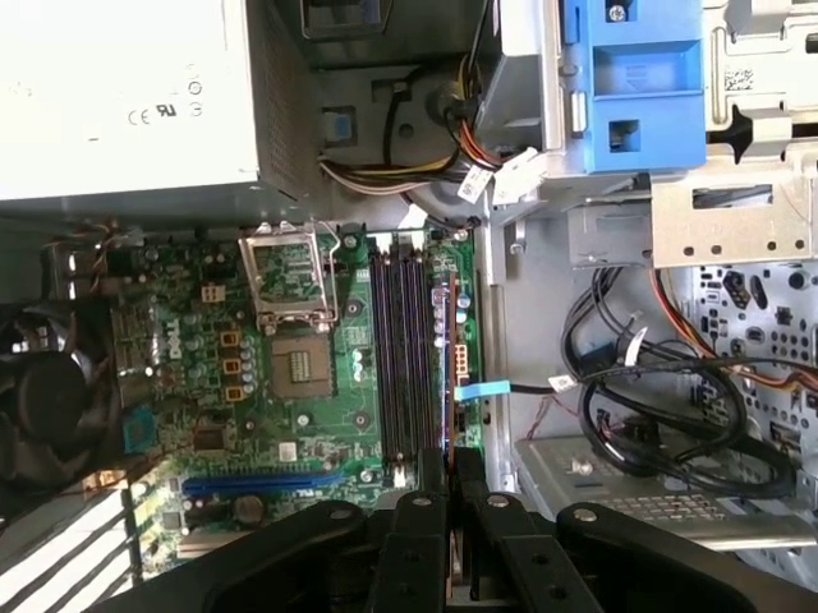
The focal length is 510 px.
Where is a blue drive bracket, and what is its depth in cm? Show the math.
Position in the image: (634, 50)
Edge pixels: (569, 87), (703, 83)
Size in the image = √((703 - 569)² + (87 - 83)²) = 134 px
Actual size ≈ 4.4 cm
Depth = focal length × actual size / size in the image = 510 × 4.4 / 134 = 16.7 cm
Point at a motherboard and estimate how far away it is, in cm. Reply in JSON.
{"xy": [271, 414], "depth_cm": 33.9}
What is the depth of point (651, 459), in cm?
26.1
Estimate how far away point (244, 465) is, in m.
0.343
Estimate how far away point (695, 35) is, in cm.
16.7
